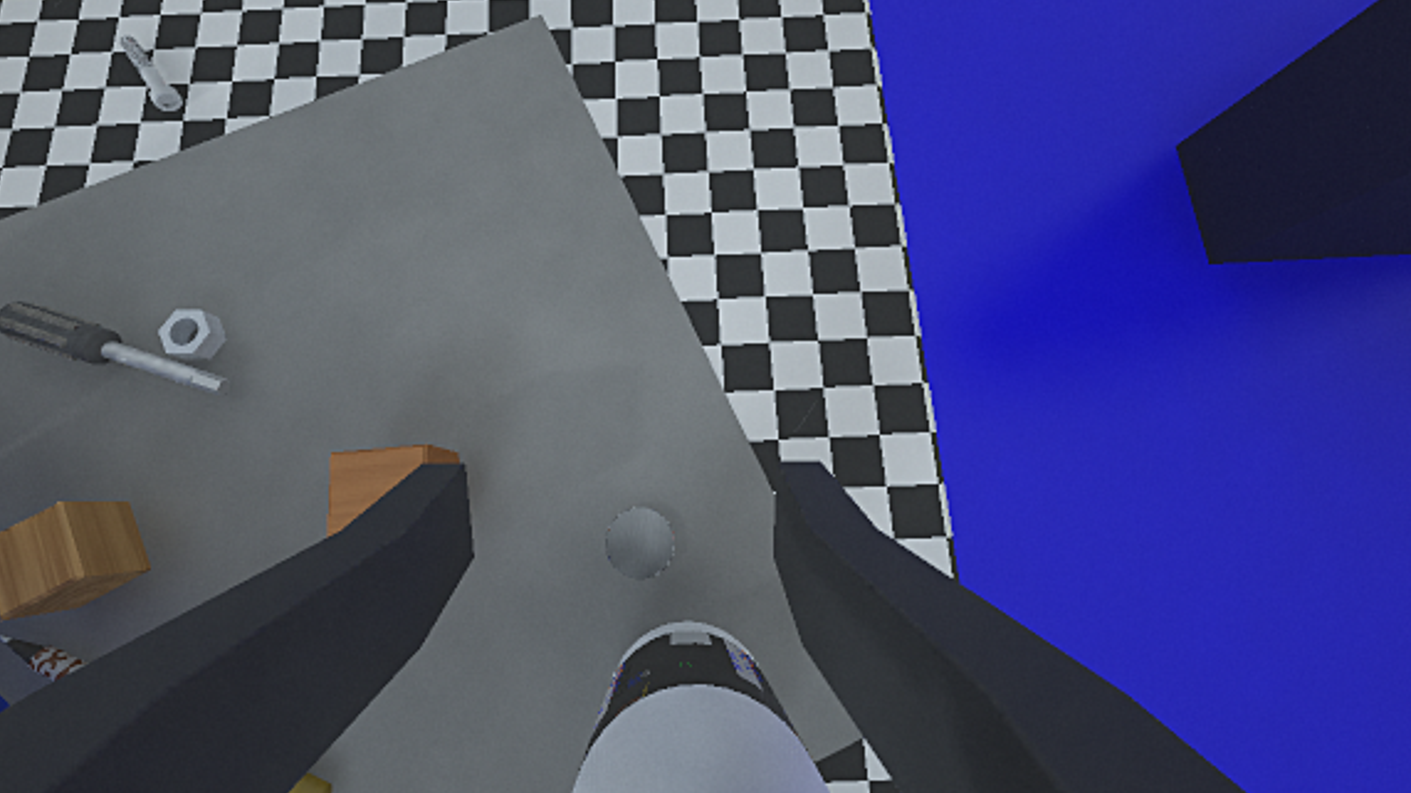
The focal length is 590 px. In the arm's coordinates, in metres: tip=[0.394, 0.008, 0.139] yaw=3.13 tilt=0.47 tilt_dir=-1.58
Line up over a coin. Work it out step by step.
Coin: pixel (641, 542)
Spot straight below the gripper: (638, 510)
Gap right in the image ≈ 0.000 m
Gap up in the image ≈ -0.010 m
Image right, in the arm's axes = (cos(yaw), sin(yaw)) = (cos(3.13), sin(3.13)) = (-1.000, 0.012)
Image up, in the arm's axes = (-sin(yaw), cos(yaw)) = (-0.012, -1.000)
Move = gap right * image right + gap up * image up = 0.000 * (-1.000, 0.012) + (-0.010) * (-0.012, -1.000) = (0.000, 0.010) m
Goal = tip + move = (0.394, 0.008) + (0.000, 0.010) = (0.394, 0.018) m
Distance to move = sqrt(0.000^2 + 0.010^2) = 0.010 m
Lined up before moving (within 0.02 m)? 0.010 < 0.02, so yes
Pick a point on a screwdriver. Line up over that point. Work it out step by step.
Screwdriver: pixel (92, 344)
Spot straight below the gripper: (638, 510)
Gap right in the image ≈ -0.189 m
Gap up in the image ≈ 0.057 m
Image right, in the arm's axes = (cos(yaw), sin(yaw)) = (cos(3.13), sin(3.13)) = (-1.000, 0.012)
Image up, in the arm's axes = (-sin(yaw), cos(yaw)) = (-0.012, -1.000)
Move = gap right * image right + gap up * image up = -0.189 * (-1.000, 0.012) + 0.057 * (-0.012, -1.000) = (0.188, -0.059) m
Goal = tip + move = (0.394, 0.008) + (0.188, -0.059) = (0.582, -0.051) m
Distance to move = sqrt(0.188^2 + (-0.059)^2) = 0.197 m
Lined up before moving (within 0.02 m)? 0.197 >= 0.02, so no
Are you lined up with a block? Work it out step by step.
Block: pixel (65, 557)
Spot straight below the gripper: (638, 510)
Gap right in the image ≈ -0.169 m
Gap up in the image ≈ -0.012 m
Image right, in the arm's axes = (cos(yaw), sin(yaw)) = (cos(3.13), sin(3.13)) = (-1.000, 0.012)
Image up, in the arm's axes = (-sin(yaw), cos(yaw)) = (-0.012, -1.000)
Move = gap right * image right + gap up * image up = -0.169 * (-1.000, 0.012) + (-0.012) * (-0.012, -1.000) = (0.169, 0.010) m
Goal = tip + move = (0.394, 0.008) + (0.169, 0.010) = (0.563, 0.018) m
Distance to move = sqrt(0.169^2 + 0.010^2) = 0.169 m
Lined up (within 0.02 m)? 0.169 >= 0.02, so no
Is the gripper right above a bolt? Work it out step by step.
Bolt: pixel (149, 72)
Spot straight below the gripper: (638, 510)
Gap right in the image ≈ -0.196 m
Gap up in the image ≈ 0.172 m
Image right, in the arm's axes = (cos(yaw), sin(yaw)) = (cos(3.13), sin(3.13)) = (-1.000, 0.012)
Image up, in the arm's axes = (-sin(yaw), cos(yaw)) = (-0.012, -1.000)
Move = gap right * image right + gap up * image up = -0.196 * (-1.000, 0.012) + 0.172 * (-0.012, -1.000) = (0.194, -0.174) m
Goal = tip + move = (0.394, 0.008) + (0.194, -0.174) = (0.588, -0.166) m
Distance to move = sqrt(0.194^2 + (-0.174)^2) = 0.261 m
Lined up (within 0.02 m)? 0.261 >= 0.02, so no
